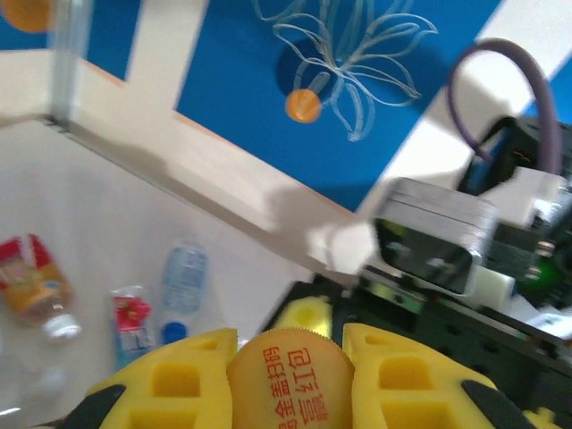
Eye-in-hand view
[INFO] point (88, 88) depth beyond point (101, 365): 324mm
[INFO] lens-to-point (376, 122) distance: 610mm
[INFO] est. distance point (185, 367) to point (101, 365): 407mm
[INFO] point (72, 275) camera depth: 468mm
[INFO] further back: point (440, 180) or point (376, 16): point (440, 180)
